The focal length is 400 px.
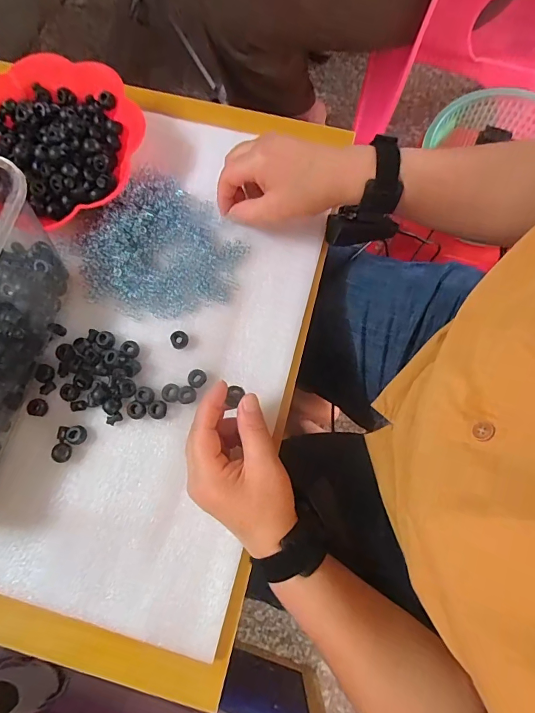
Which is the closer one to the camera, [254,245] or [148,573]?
[148,573]

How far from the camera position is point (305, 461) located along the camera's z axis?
41.2 centimetres

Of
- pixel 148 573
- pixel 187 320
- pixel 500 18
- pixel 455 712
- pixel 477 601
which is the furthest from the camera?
pixel 500 18

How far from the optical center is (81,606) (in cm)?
33.1

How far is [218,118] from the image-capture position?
459mm

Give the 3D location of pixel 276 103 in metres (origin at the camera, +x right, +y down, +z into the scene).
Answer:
(0.016, -0.500, 0.805)

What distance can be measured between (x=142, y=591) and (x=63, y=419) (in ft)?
0.564

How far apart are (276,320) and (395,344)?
139 mm

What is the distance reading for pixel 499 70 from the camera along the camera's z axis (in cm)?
73.1

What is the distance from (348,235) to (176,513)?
0.322m

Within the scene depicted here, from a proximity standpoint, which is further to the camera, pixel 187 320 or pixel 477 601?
pixel 187 320

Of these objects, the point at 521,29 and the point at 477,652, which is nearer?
the point at 477,652

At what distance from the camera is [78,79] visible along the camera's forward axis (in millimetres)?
427

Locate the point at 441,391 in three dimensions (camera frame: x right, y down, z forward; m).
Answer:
(0.125, 0.026, 0.289)

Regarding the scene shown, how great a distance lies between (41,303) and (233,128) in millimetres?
286

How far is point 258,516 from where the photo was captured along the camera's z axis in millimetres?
291

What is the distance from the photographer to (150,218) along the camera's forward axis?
1.343ft

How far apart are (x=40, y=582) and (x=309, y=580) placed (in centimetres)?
23.7

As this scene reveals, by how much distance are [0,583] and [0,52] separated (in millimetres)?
1483

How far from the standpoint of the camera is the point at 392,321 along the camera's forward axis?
44.1cm

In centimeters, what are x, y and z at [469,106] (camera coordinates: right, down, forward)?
(30.8, -38.1, 63.1)

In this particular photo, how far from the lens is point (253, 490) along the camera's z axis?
11.46 inches

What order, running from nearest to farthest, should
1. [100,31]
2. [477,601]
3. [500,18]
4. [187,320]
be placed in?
[477,601] < [187,320] < [500,18] < [100,31]
